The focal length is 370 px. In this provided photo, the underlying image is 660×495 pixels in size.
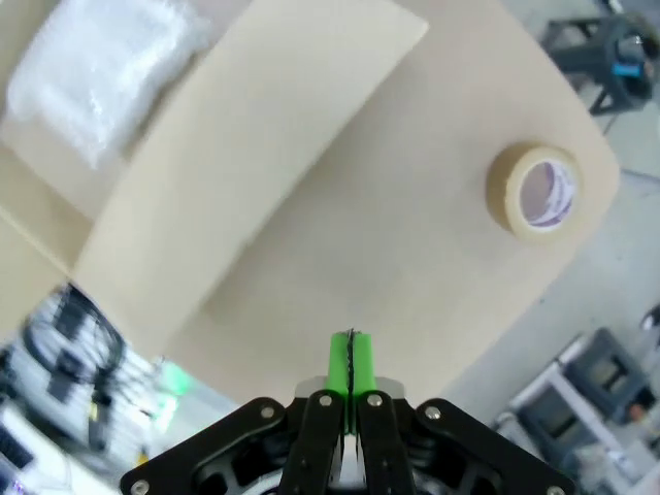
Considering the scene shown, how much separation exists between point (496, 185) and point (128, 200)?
0.36 meters

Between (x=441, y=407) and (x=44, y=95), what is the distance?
46.0 centimetres

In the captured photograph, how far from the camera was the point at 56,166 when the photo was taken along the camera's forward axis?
1.145ft

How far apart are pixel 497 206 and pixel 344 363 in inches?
12.64

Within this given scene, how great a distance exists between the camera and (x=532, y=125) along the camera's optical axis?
1.239 ft

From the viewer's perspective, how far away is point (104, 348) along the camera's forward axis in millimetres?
587

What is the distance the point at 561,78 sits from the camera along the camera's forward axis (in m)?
0.36

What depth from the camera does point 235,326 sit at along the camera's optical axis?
1.419ft

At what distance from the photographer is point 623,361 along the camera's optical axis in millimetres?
1422

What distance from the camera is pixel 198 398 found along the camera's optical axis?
60.9cm

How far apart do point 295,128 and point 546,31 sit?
146.5cm

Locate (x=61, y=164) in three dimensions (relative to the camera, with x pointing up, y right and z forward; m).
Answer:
(0.107, -0.316, 0.349)

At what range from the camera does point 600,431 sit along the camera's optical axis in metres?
1.22

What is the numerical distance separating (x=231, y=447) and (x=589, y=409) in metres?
1.90

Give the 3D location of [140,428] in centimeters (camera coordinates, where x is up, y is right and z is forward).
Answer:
(-35.0, -38.7, 63.8)

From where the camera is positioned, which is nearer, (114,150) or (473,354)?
(114,150)

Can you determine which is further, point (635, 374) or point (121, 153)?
point (635, 374)

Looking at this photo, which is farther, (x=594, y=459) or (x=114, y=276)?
(x=594, y=459)

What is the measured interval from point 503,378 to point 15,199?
186.9 centimetres

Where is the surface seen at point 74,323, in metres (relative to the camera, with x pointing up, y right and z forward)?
(-0.121, -0.464, 0.560)

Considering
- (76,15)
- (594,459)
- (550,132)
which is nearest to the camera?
(76,15)

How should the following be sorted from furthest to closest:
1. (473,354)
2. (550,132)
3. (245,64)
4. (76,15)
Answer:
(473,354) → (550,132) → (76,15) → (245,64)

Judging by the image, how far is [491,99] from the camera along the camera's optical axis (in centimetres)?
36.6
